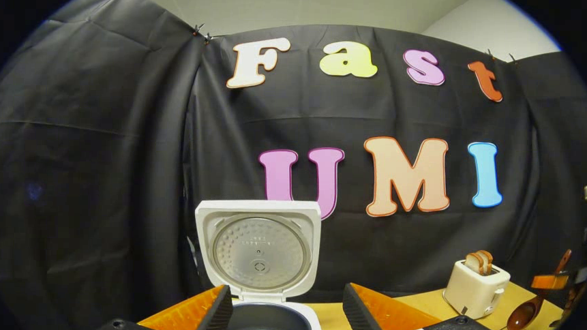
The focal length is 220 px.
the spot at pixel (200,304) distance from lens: 10.0 cm.
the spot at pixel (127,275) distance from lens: 42.4 cm.
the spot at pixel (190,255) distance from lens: 72.6 cm.
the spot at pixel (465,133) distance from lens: 70.3 cm.
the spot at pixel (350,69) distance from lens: 81.2 cm.
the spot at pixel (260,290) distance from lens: 37.6 cm.
